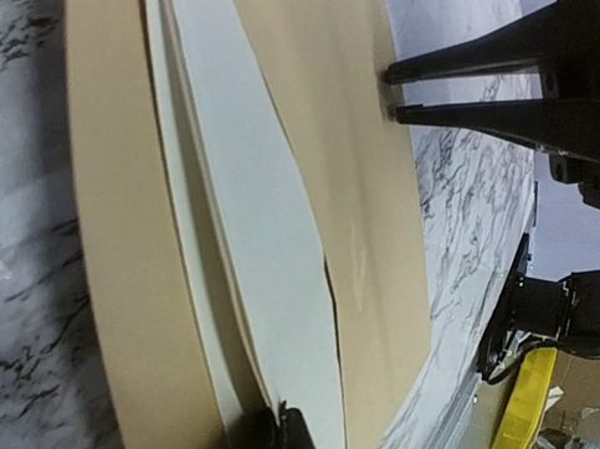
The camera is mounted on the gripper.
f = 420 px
How much farther away does the surface at [521, 186] sit than the surface at [568, 60]? Tell me briefly. by 0.295 m
camera-to-surface at [516, 200] minus camera-to-surface at [65, 356]? Tell me briefly. Close to 0.327 m.
please estimate depth for the surface at [424, 297]
Tell me briefly. Estimated at 0.205 m.
I'd like the distance from the camera to the surface at [116, 251]. Answer in a sentence. It's about 0.062 m away.
Distance from camera to the surface at [193, 5]: does it exceed 0.03 m? Yep.
